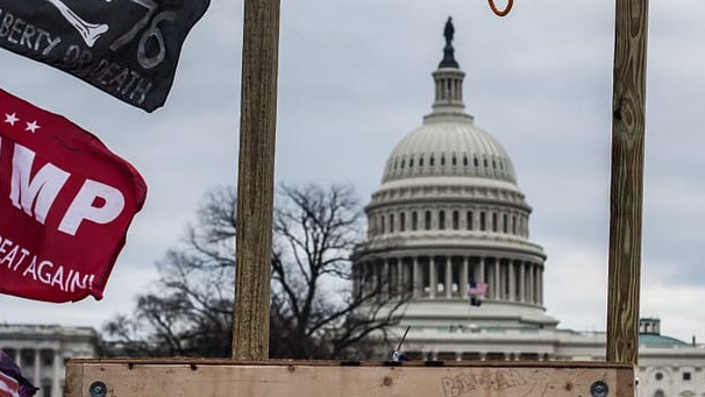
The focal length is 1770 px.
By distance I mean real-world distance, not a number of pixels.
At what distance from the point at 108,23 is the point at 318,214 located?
5091cm

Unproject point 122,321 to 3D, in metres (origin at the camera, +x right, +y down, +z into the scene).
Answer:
(-7.49, 4.04, 58.49)

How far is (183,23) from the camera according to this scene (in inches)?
267

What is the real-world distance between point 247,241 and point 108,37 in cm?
135

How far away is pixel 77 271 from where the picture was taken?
246 inches

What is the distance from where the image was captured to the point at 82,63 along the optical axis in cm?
645

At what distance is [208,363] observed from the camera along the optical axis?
16.1ft

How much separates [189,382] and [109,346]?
55780mm

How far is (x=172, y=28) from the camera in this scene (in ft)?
22.1

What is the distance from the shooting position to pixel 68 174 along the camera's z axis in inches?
248

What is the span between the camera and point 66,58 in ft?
21.1

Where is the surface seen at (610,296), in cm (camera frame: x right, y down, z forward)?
(78, 30, 530)

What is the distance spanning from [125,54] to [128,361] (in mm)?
1874

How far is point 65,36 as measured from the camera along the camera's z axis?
6.41 meters

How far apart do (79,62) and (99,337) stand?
6228 cm

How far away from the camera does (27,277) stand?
612 cm

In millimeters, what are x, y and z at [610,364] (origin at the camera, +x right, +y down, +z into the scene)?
(707, 457, 4808)
